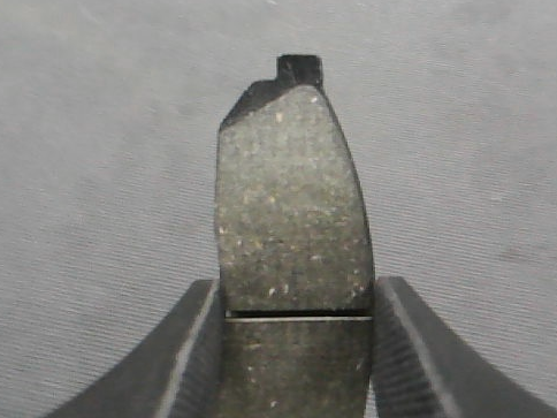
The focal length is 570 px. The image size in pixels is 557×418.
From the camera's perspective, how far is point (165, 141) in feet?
1.241

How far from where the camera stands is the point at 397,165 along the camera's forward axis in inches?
14.28

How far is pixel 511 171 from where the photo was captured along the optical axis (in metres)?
0.358

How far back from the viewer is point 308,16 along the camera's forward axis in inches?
17.11

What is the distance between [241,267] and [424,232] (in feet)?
0.772

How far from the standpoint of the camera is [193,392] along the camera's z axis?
3.63 inches

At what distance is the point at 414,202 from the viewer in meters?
0.349

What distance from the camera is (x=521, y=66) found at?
40.2cm

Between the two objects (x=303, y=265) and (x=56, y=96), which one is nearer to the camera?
(x=303, y=265)

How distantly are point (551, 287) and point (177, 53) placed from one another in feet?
0.967

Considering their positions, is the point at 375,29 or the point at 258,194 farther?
the point at 375,29

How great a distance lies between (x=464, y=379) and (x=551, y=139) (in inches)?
13.19

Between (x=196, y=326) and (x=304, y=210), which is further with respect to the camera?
(x=304, y=210)

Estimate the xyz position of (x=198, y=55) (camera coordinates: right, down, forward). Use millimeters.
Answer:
(-59, -113, 416)

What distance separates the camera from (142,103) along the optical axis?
0.395 m

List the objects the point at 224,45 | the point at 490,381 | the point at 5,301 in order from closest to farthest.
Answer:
the point at 490,381, the point at 5,301, the point at 224,45

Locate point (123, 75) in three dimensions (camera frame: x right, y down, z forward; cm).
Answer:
(-11.1, -9.6, 40.9)

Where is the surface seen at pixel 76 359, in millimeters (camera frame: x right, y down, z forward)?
(-106, 79, 310)

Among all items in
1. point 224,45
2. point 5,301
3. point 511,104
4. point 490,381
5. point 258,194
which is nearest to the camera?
point 490,381

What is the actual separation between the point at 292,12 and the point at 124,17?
130mm

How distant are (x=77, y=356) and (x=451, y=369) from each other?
10.59 inches

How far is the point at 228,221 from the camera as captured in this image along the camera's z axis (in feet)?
0.403

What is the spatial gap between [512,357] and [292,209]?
0.748ft
